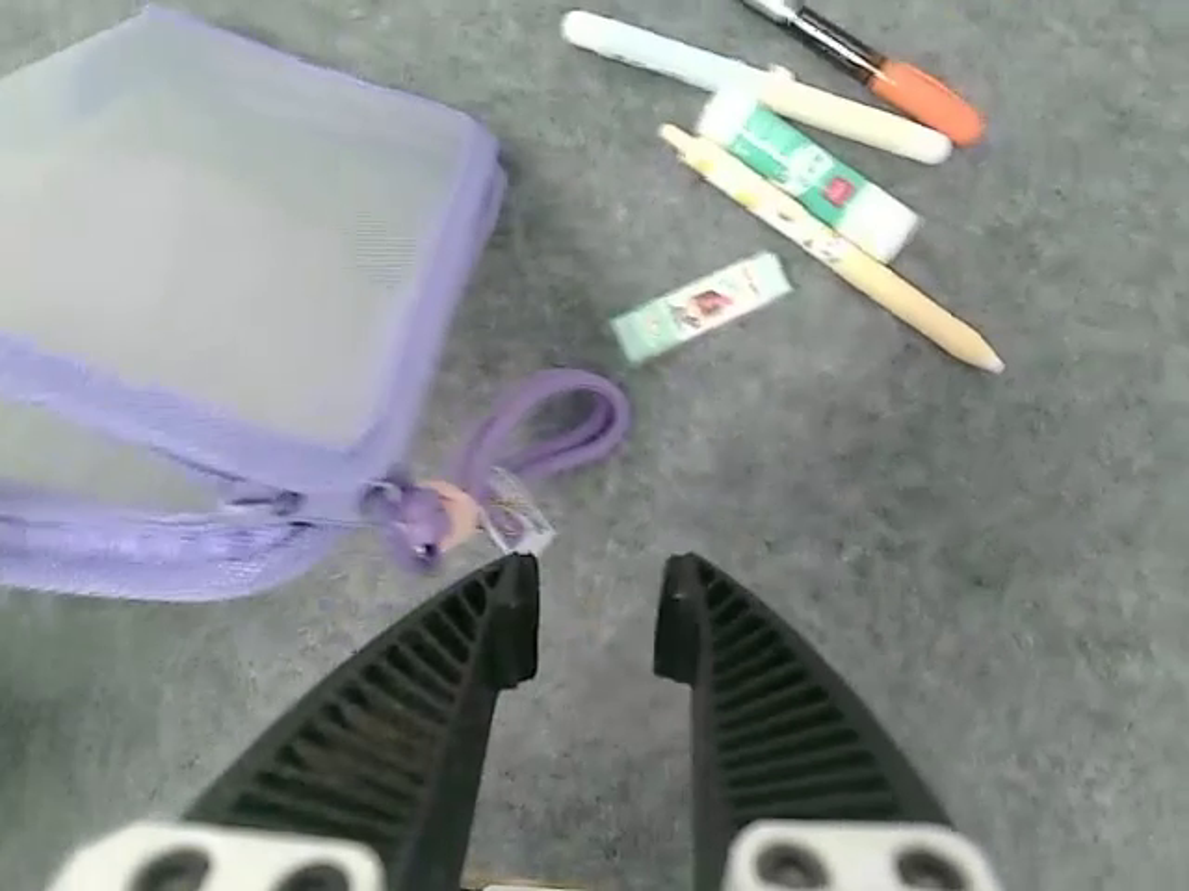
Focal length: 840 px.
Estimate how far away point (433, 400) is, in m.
0.283
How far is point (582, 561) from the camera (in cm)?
27.9
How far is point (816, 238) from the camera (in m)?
0.287
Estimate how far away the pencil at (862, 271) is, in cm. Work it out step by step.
Real size: about 14.2 cm
Opposite edges: (662, 127), (999, 370)
Apparent size = sqrt((999 - 662)^2 + (370 - 127)^2) = 415 px
Depth = focal length * real size / apparent size = 840 * 14.2 / 415 = 28.7 cm
